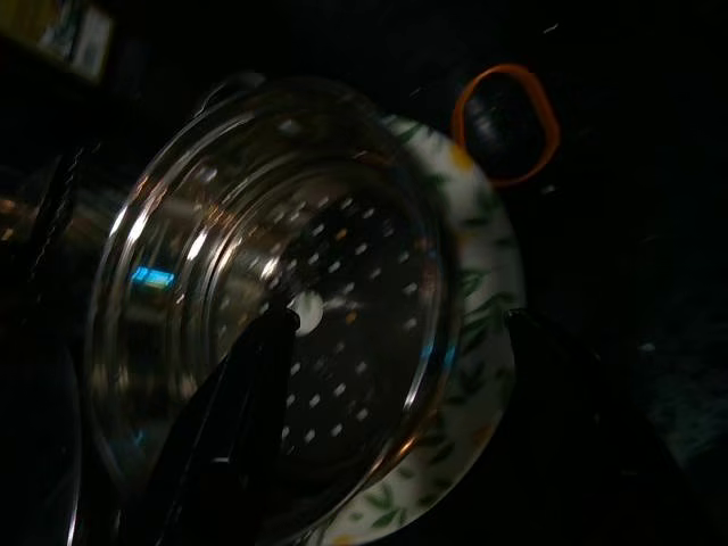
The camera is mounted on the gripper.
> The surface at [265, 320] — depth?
98 millimeters.
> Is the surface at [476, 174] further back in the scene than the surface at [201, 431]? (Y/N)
Y.
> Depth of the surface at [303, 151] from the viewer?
226 millimeters.
